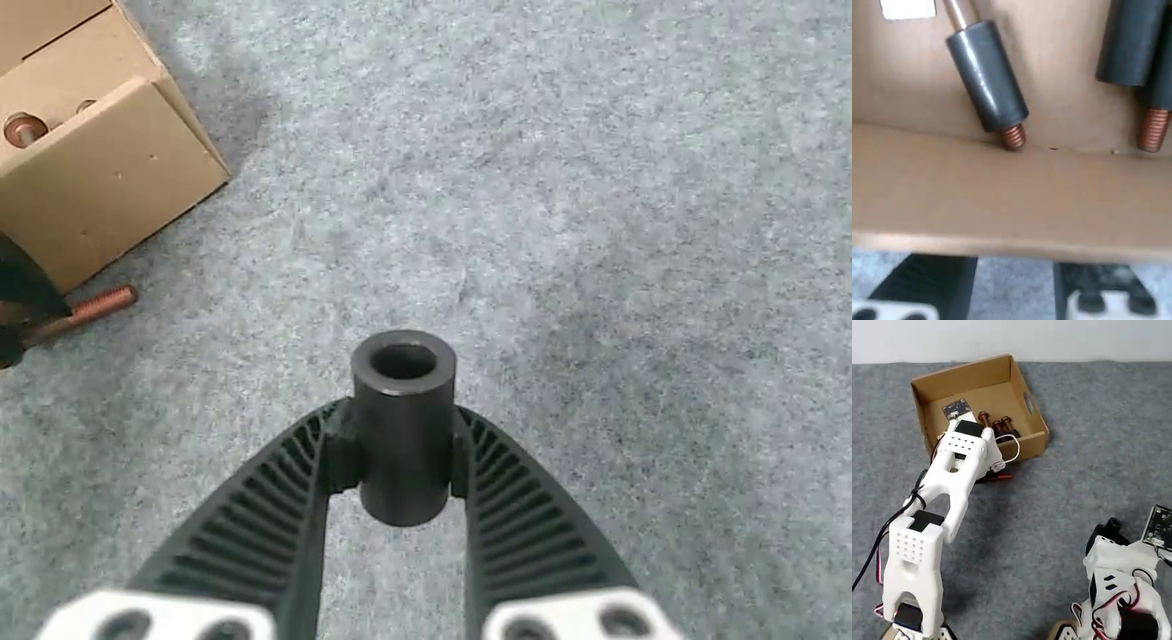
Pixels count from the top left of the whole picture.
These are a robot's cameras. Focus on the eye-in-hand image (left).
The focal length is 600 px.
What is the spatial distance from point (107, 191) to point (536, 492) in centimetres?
24.4

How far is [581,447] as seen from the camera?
21.7 cm

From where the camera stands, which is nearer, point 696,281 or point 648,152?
point 696,281

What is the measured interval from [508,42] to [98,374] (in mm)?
252

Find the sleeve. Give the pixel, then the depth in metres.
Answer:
[401,400], 0.108 metres

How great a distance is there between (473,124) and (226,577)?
246 millimetres

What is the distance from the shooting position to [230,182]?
301mm

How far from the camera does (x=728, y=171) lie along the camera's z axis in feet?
0.824

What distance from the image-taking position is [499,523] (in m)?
0.095

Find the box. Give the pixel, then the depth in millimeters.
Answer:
(99, 175), 256 millimeters

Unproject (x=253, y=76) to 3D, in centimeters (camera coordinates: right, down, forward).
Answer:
(-10.1, -13.3, 33.1)

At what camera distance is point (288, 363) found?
0.253 meters

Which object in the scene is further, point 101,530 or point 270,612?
point 101,530

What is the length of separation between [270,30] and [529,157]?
18.0cm

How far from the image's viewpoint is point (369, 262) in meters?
0.265

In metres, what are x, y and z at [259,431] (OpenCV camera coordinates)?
(-0.073, 0.045, 0.243)

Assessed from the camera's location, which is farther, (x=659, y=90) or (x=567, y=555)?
(x=659, y=90)

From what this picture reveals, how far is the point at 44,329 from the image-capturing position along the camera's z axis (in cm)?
27.0

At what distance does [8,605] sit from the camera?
0.763ft
